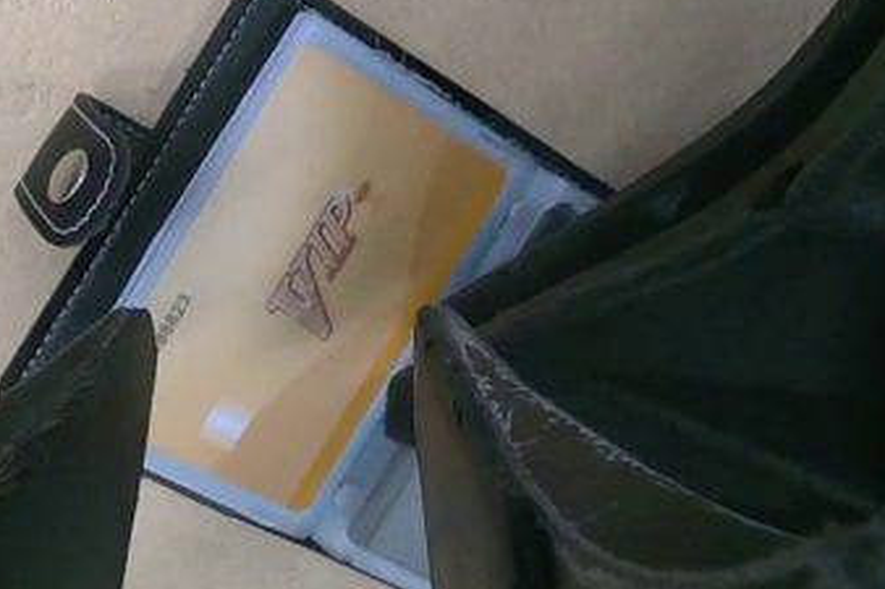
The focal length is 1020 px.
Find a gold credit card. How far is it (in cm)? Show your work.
Position in the image: (352, 202)
Endpoints: (186, 463), (407, 104)
Apparent span = √((407 - 186)² + (463 - 104)²) = 422 px
True span ≈ 8.7 cm
Depth = focal length · true span / apparent span = 1020 · 8.7 / 422 = 21.0 cm
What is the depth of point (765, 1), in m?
0.236
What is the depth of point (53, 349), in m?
0.205
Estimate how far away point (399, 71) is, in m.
0.213
